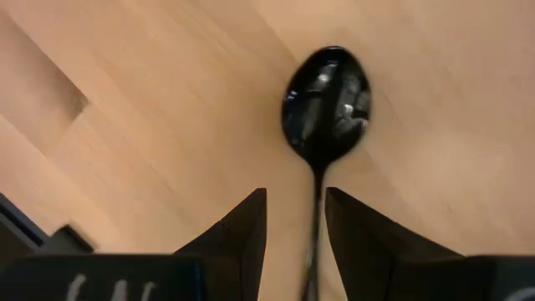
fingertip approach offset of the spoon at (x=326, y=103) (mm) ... 20
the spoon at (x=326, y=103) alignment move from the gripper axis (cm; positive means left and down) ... (-1.4, -3.5)
